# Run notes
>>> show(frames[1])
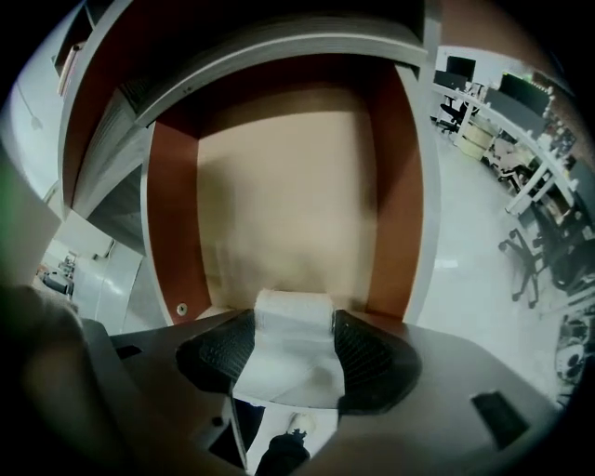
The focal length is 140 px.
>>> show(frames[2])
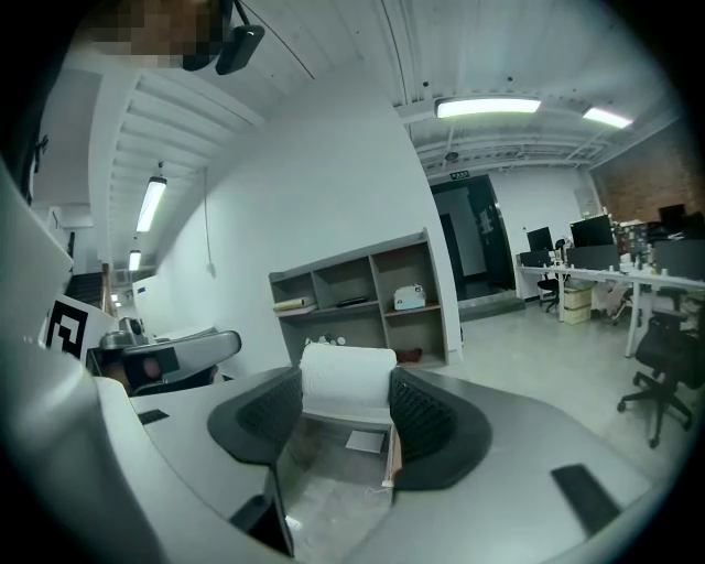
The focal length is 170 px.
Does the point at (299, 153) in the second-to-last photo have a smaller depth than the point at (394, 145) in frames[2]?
Yes.

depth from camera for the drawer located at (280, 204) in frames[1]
0.116 m.

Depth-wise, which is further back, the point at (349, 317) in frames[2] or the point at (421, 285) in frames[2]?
The point at (349, 317) in frames[2].

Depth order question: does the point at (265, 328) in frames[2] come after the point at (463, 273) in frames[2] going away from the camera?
No.

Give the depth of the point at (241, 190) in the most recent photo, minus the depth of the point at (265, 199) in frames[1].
0.944 m.

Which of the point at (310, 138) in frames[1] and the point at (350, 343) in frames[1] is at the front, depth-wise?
The point at (350, 343) in frames[1].

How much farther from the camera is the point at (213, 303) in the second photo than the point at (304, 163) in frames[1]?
1.226 m.

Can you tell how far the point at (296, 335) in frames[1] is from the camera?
0.091 m.

